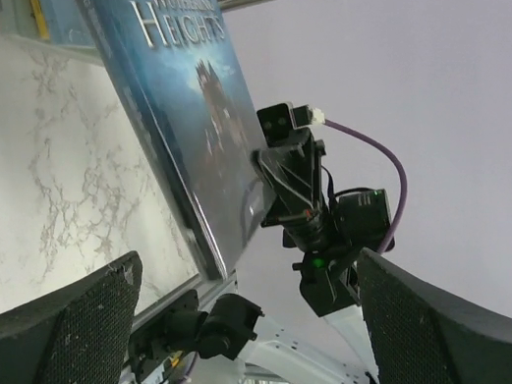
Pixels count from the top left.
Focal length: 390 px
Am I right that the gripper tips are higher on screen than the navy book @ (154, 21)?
no
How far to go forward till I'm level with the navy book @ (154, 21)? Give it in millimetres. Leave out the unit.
138
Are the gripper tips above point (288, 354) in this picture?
yes
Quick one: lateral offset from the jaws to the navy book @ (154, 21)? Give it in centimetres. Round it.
5 left
